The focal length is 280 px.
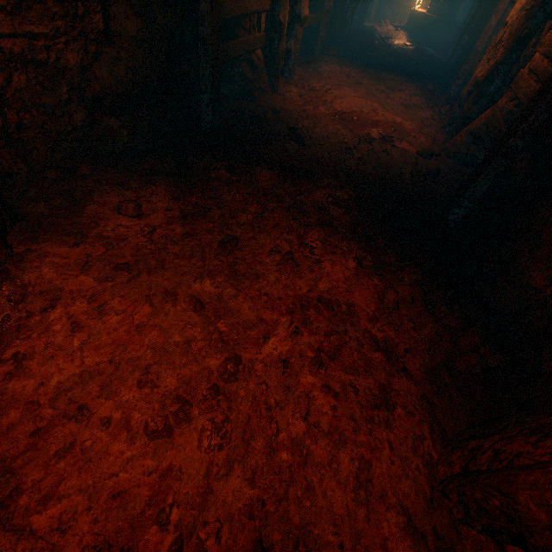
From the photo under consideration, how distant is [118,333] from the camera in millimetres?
2334

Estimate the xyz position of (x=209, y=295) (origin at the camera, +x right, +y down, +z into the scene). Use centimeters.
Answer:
(-66, 19, 272)

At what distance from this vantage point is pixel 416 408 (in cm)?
231

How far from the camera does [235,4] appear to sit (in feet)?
14.0

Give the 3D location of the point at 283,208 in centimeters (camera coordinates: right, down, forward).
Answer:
(9, -85, 348)

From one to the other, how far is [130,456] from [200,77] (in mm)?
4834

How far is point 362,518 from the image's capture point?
5.93 feet

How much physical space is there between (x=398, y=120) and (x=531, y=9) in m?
2.36

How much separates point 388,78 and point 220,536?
35.4ft

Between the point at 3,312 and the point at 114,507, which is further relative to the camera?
the point at 3,312

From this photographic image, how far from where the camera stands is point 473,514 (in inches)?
64.4

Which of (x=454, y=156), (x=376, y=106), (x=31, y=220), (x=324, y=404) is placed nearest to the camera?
(x=324, y=404)

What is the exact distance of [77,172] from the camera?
127 inches

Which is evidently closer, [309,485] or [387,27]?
[309,485]

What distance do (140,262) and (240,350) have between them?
1.38m

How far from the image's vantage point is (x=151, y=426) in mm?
1972

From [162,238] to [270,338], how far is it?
164 centimetres

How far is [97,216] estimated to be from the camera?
3.06 m

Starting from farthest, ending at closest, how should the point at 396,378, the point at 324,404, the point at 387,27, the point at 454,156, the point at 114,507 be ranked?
1. the point at 387,27
2. the point at 454,156
3. the point at 396,378
4. the point at 324,404
5. the point at 114,507

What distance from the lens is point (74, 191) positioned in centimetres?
317

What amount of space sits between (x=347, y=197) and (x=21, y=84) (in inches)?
147

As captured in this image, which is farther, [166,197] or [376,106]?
[376,106]

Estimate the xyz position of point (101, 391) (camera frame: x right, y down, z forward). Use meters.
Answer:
(-1.33, 0.87, 2.10)
